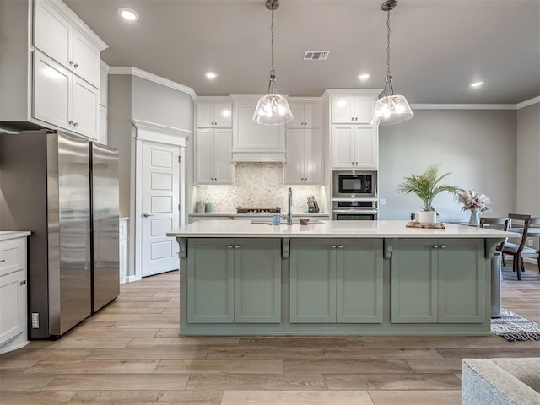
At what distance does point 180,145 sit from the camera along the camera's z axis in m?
4.70

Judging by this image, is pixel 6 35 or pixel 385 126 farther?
pixel 385 126

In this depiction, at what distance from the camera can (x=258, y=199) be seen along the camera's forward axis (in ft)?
17.7

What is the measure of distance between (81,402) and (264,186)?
13.6 feet

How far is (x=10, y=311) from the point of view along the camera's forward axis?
6.98 feet

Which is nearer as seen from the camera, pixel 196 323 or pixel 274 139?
pixel 196 323

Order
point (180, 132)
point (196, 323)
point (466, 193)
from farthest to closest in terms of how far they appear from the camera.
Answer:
point (180, 132), point (466, 193), point (196, 323)

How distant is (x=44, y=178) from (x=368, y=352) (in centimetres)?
294

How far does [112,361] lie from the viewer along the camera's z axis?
2078 mm

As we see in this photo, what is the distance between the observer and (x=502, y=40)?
3285 mm

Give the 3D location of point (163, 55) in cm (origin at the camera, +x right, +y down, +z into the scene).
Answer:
(-137, -189, 364)

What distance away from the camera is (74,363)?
2053 mm

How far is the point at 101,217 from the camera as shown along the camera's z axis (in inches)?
117

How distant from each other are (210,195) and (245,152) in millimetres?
1094

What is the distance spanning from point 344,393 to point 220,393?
76cm

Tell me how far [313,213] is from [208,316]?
9.22 ft

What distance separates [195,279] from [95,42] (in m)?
2.97

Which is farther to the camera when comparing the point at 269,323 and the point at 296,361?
the point at 269,323

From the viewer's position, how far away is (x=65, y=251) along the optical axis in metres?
2.43

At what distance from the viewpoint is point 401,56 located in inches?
143

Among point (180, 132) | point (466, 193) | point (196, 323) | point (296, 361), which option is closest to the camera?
point (296, 361)

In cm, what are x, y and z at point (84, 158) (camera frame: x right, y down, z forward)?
(-176, -42, 269)

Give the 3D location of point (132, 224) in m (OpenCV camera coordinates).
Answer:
(-1.97, 0.32, 4.08)
